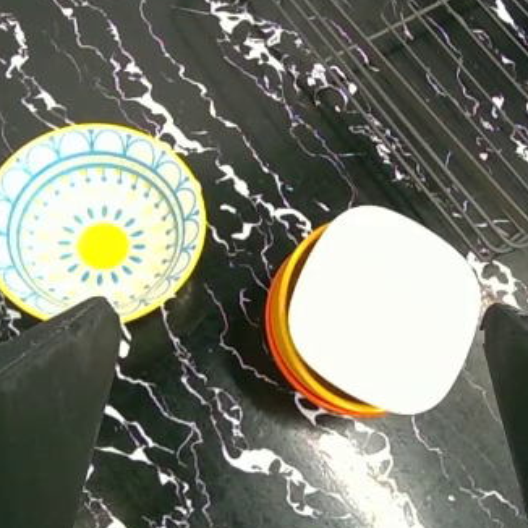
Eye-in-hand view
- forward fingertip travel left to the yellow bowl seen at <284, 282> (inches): 4.7
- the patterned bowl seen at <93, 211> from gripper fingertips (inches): 11.3
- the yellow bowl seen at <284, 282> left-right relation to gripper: left
